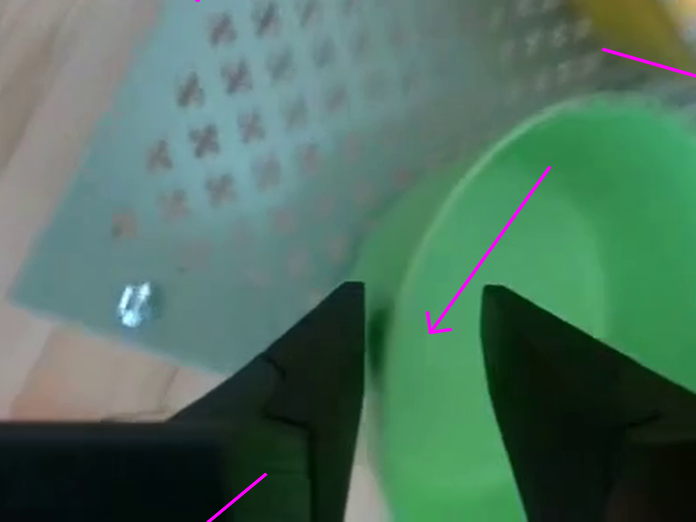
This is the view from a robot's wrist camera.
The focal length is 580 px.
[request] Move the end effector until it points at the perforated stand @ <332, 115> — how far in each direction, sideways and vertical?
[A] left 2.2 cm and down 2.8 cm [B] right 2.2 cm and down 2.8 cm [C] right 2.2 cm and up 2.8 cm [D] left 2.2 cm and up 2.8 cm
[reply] D
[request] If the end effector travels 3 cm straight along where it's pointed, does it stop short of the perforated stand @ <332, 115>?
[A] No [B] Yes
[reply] B
